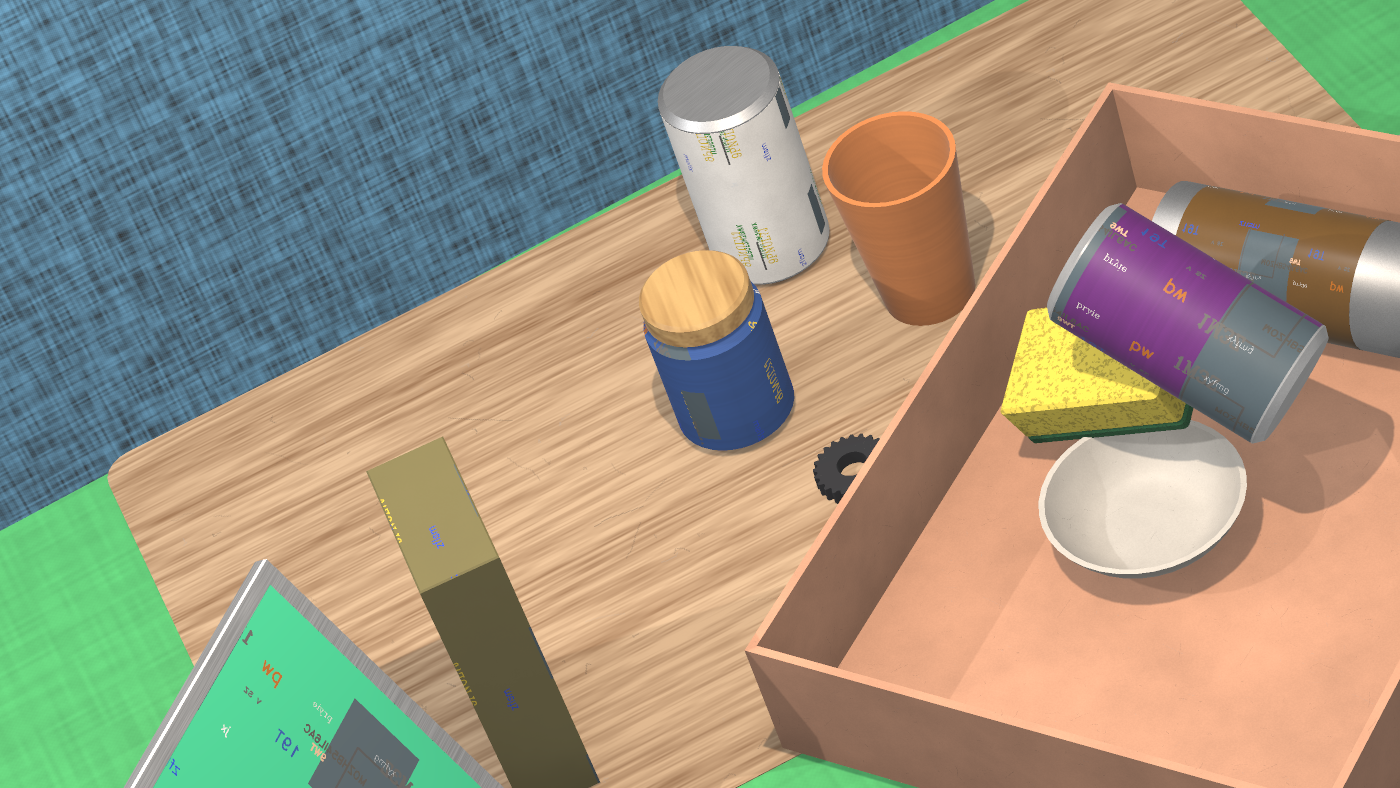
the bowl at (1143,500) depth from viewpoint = 1.96 meters
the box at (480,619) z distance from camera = 1.84 meters
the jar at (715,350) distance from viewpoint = 2.01 meters
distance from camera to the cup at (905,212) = 2.02 meters
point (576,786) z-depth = 1.93 meters
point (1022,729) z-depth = 1.79 meters
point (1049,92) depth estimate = 2.19 meters
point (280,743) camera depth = 1.80 meters
